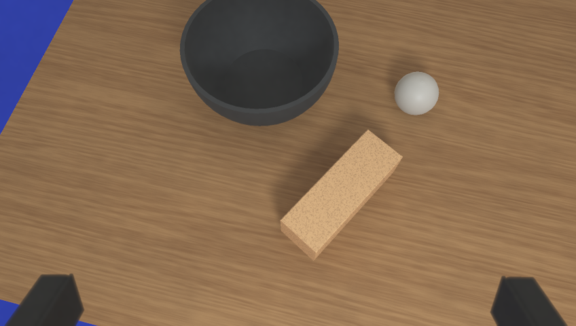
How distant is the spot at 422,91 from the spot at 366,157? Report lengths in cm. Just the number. 9
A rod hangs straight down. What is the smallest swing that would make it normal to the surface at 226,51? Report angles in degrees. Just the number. 49
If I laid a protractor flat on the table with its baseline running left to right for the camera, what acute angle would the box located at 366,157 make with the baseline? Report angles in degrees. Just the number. 47
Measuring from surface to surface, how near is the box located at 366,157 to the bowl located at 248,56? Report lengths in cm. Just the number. 5
